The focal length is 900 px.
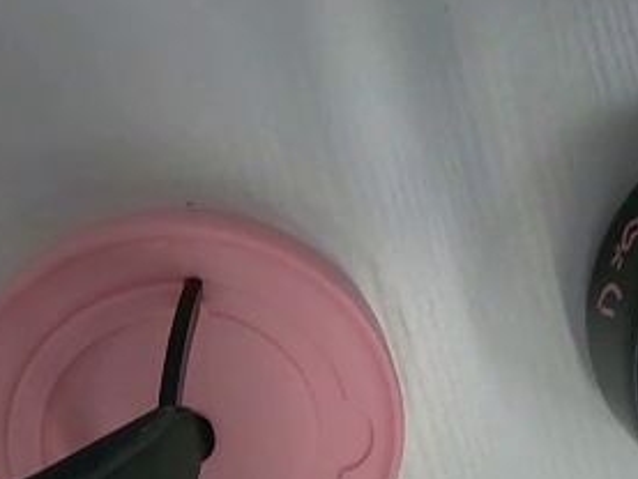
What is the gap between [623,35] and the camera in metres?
0.25

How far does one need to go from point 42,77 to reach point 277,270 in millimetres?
77

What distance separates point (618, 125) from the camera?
0.26m

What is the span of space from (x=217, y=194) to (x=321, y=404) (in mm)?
64

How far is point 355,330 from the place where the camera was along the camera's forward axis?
24.6 centimetres

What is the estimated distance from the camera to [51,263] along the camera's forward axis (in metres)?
0.23

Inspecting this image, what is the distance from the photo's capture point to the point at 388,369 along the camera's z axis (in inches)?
9.80

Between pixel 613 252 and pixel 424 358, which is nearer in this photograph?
pixel 613 252

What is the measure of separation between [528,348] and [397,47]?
98 millimetres

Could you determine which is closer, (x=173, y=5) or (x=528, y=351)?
(x=173, y=5)

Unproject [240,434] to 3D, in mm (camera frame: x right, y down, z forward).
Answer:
(-21, 54, 252)

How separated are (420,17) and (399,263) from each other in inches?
2.69

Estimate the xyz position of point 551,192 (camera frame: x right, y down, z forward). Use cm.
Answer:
(6.8, -1.4, 25.9)

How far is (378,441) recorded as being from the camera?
0.25m

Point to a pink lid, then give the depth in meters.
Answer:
[277, 378], 0.249 meters

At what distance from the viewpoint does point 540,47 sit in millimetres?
250

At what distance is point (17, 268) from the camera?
253 mm
